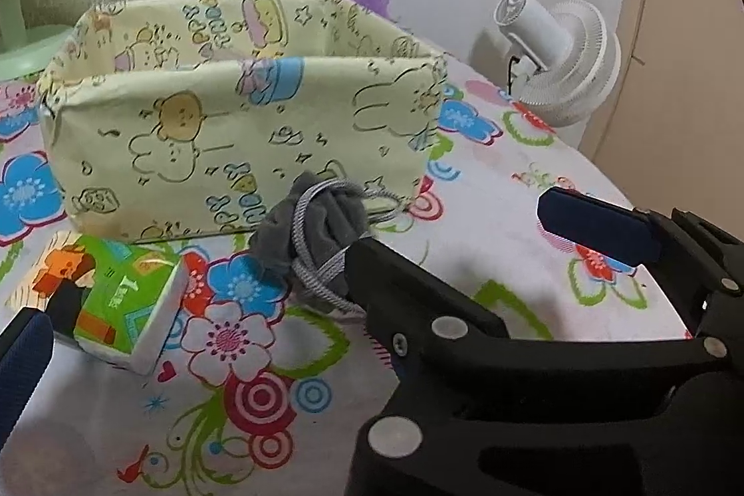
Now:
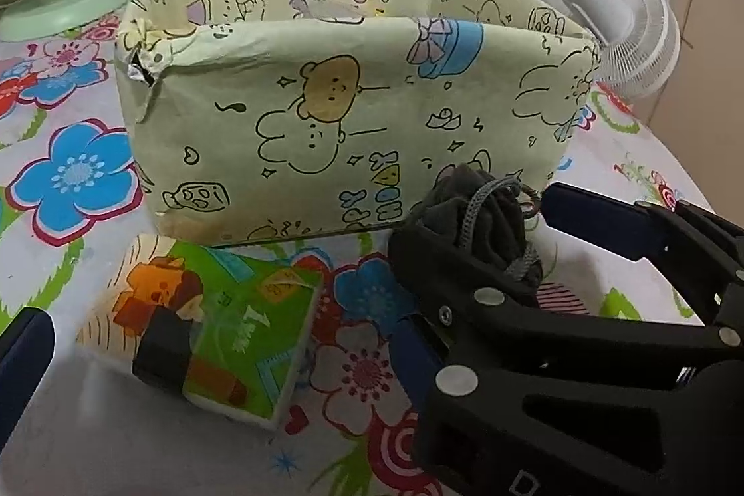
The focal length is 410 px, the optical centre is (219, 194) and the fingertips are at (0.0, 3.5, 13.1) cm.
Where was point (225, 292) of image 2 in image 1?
[110, 267]
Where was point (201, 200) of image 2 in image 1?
[99, 203]
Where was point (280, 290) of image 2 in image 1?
[149, 266]
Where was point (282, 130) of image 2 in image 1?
[149, 149]
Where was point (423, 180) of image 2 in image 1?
[280, 187]
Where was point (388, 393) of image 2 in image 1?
[244, 356]
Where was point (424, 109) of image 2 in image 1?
[264, 128]
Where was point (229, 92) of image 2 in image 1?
[106, 122]
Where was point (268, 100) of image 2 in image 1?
[134, 126]
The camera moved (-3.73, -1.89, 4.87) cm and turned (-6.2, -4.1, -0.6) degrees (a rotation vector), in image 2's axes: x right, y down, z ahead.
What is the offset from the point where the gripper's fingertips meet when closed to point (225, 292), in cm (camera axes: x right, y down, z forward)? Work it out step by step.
In image 1: (110, 267)
Lens distortion: too large to triangulate
Depth ~ 13.0 cm
Right of the camera = (x - centre x) * depth / focal length = (225 - 219) * 13.0 / 410 = 0.2 cm
Down from the camera = (y - centre y) * depth / focal length = (292 - 194) * 13.0 / 410 = 3.1 cm
Offset = (right, down, depth) - fingertips = (0.2, 3.1, 13.0) - (0.0, 3.5, 13.1) = (0.2, -0.4, -0.1) cm
If I closed now, would that point be between the fingertips? yes
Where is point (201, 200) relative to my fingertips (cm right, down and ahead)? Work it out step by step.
In image 1: (99, 203)
Lens distortion: too large to triangulate
Depth ~ 14.3 cm
Right of the camera = (x - centre x) * depth / focal length = (201 - 219) * 14.3 / 410 = -0.6 cm
Down from the camera = (y - centre y) * depth / focal length = (200 - 194) * 14.3 / 410 = 0.2 cm
Offset = (right, down, depth) - fingertips = (-0.6, 0.2, 14.3) - (0.0, 3.5, 13.1) = (-0.6, -3.3, 1.2) cm
If I closed now, would that point be between the fingertips? no
